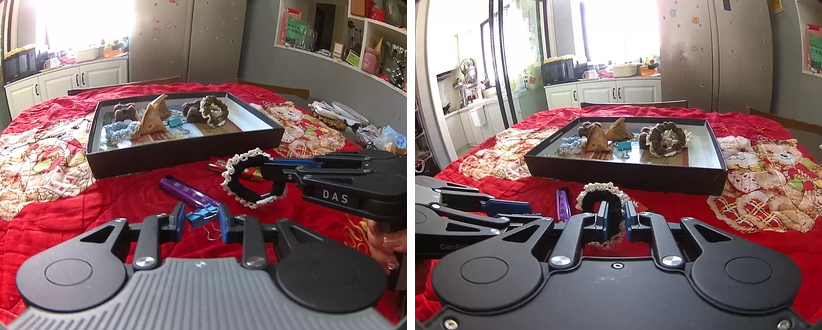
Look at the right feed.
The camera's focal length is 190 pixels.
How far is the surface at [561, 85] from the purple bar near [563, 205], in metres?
2.029 m

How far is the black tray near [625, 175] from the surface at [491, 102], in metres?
2.747 m

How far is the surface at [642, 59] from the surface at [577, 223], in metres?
2.111 m

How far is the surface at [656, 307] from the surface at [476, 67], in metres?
4.373 m

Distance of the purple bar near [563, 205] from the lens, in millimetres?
223 mm

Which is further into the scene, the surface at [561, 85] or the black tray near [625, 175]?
The surface at [561, 85]

